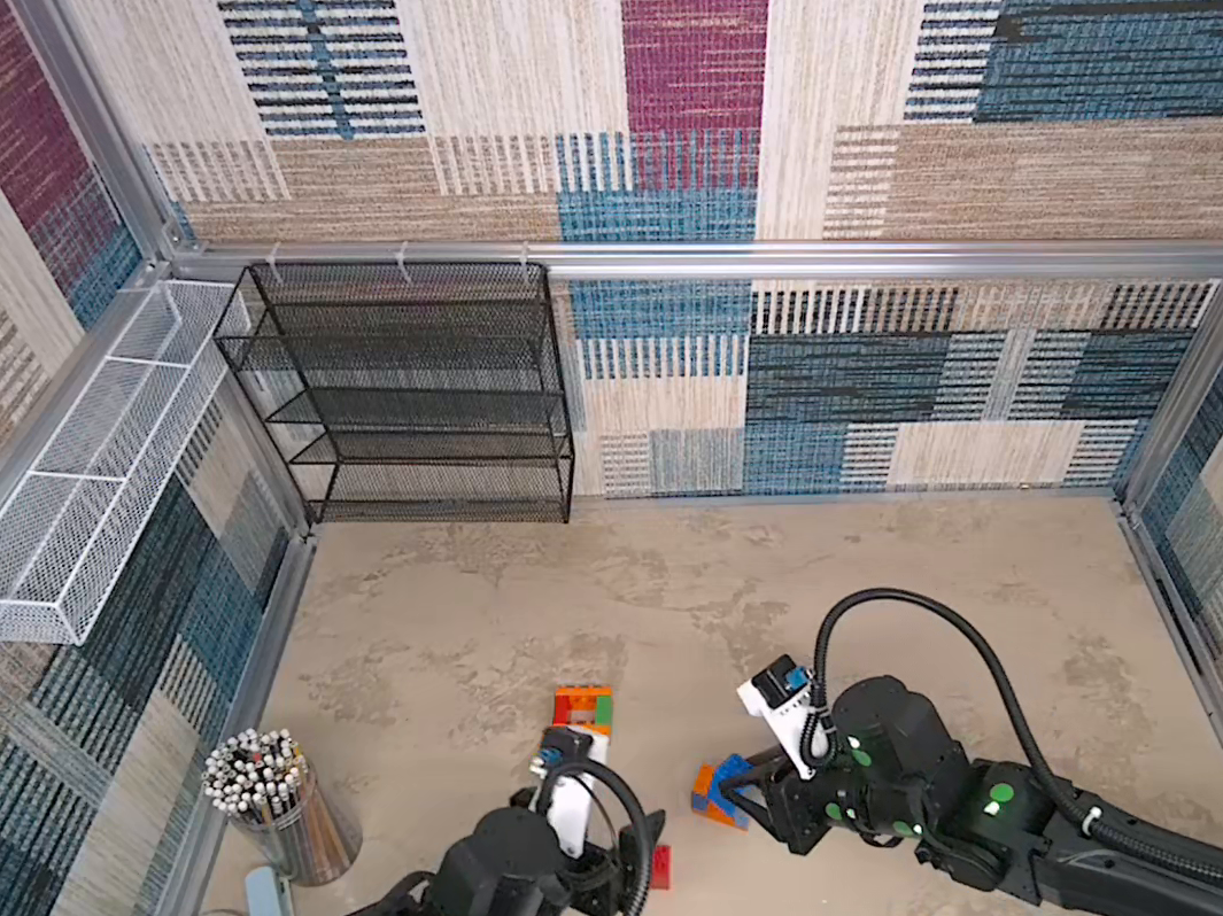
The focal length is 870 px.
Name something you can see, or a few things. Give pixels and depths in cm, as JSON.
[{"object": "white wire mesh basket", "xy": [45, 568], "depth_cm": 71.6}, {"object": "black wire mesh shelf", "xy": [393, 391], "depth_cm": 112.0}, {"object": "cup of pens", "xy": [265, 782], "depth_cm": 76.6}]
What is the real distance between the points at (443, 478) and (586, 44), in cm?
60.2
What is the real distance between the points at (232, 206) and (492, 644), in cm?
55.8
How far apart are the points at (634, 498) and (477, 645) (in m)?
0.328
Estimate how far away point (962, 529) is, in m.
1.203
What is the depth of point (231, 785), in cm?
76.0
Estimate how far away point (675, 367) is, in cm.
111.7
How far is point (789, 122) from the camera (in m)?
0.868
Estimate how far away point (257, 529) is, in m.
1.165
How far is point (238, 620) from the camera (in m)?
1.115
